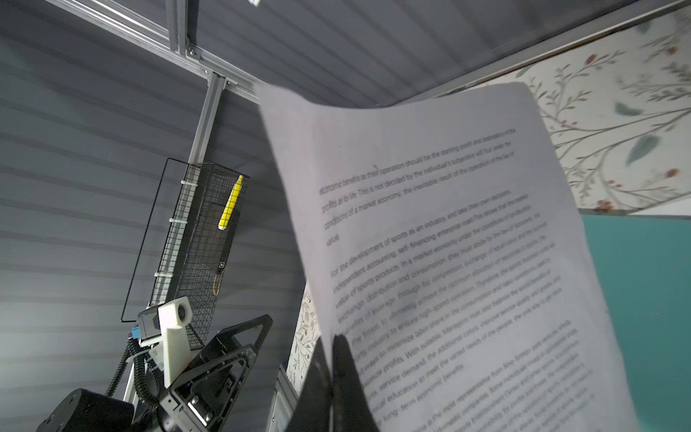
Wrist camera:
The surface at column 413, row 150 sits 12.0 centimetres from the camera.
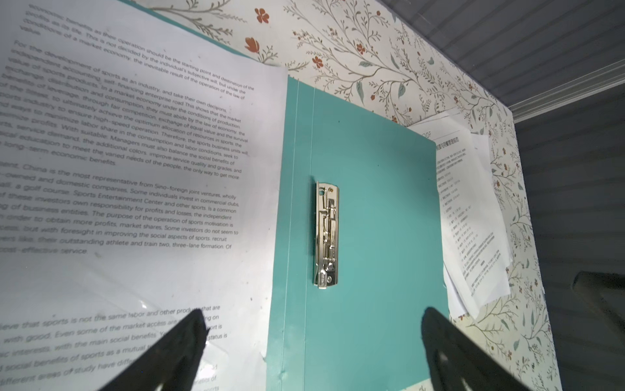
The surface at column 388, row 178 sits 29.3 centimetres from the camera.
